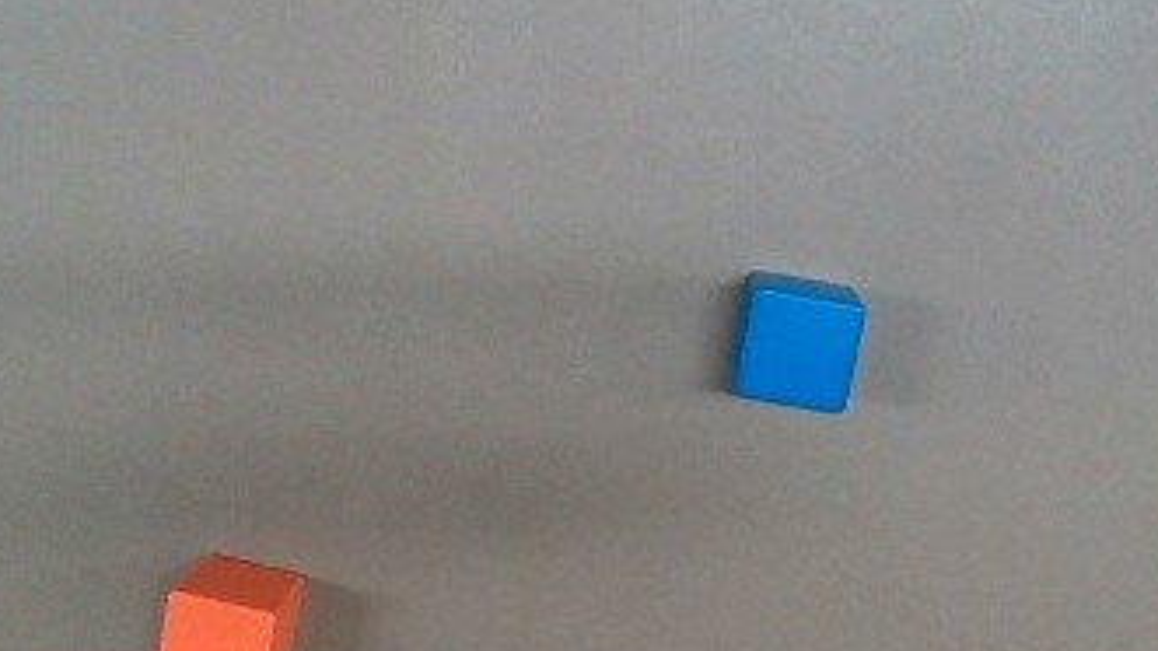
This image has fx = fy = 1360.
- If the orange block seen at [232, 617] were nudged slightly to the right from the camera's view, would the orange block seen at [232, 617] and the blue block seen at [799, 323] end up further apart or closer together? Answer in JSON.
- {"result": "closer together"}
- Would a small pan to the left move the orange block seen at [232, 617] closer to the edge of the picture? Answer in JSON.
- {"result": "no"}
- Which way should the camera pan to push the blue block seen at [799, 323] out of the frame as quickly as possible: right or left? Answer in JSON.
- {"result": "left"}
